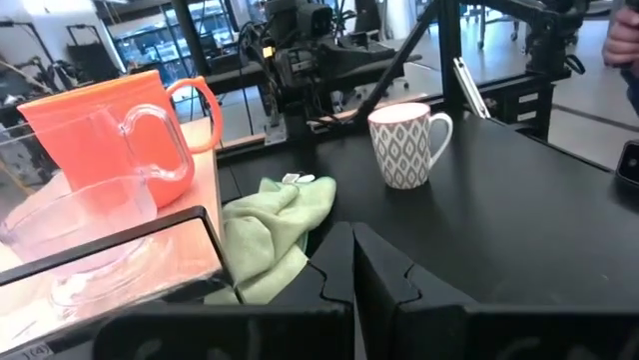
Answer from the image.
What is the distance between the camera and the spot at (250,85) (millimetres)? 1123 mm
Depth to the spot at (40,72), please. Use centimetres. 407.2 cm
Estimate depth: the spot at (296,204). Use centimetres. 47.2 cm
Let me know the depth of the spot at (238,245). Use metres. 0.312 m
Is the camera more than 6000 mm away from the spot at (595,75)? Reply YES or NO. NO
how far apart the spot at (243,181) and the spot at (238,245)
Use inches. 12.8 in
